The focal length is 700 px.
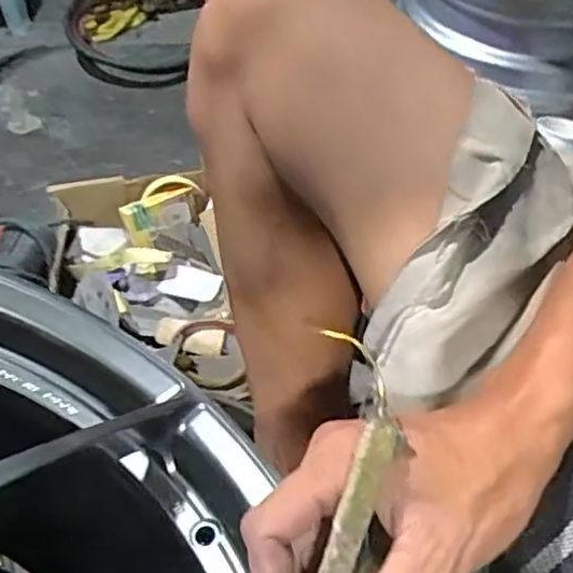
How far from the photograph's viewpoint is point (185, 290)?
2.723ft

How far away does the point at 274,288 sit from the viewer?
461 millimetres

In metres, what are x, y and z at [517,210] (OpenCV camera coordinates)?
(0.122, -0.040, 0.369)

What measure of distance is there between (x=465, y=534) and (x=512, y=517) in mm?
23

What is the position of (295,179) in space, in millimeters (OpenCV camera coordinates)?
(6, -65, 425)

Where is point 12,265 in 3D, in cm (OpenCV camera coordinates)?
(-29.5, -2.2, 74.7)

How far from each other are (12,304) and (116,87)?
2.779 feet

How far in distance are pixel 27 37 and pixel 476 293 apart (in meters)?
1.19

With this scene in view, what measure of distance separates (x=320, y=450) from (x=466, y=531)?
0.07 metres

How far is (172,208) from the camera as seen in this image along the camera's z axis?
0.87 m

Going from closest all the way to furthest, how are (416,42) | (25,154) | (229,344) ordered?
1. (416,42)
2. (229,344)
3. (25,154)

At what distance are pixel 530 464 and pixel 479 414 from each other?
28 millimetres

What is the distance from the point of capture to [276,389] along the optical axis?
19.31 inches

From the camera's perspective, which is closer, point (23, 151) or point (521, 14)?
point (521, 14)

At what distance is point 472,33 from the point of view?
88.8cm

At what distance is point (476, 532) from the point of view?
0.895ft

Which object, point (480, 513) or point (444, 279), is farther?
point (444, 279)

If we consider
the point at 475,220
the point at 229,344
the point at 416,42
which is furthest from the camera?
the point at 229,344

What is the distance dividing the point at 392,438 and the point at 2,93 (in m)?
1.05

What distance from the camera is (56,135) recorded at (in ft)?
3.48

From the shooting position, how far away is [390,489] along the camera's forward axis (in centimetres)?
27.6

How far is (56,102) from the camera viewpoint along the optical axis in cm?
111.5

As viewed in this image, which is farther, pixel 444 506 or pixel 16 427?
pixel 16 427
